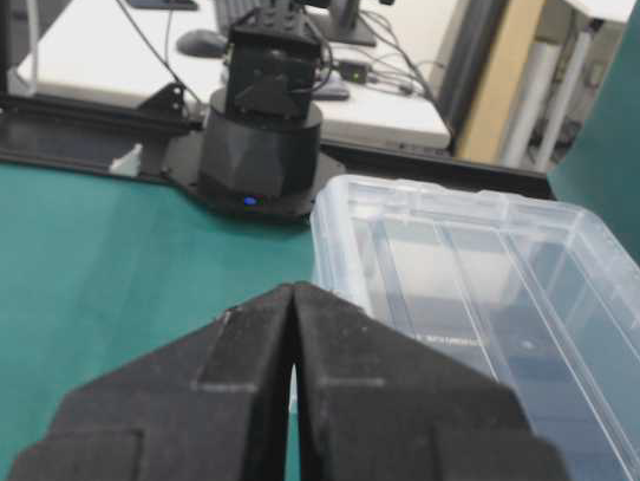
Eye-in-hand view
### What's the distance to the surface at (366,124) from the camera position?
1493 mm

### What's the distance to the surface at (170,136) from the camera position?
965 mm

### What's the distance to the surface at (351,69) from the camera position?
1721 mm

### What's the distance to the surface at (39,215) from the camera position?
748 mm

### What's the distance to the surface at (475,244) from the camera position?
524 mm

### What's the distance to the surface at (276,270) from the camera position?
727 mm

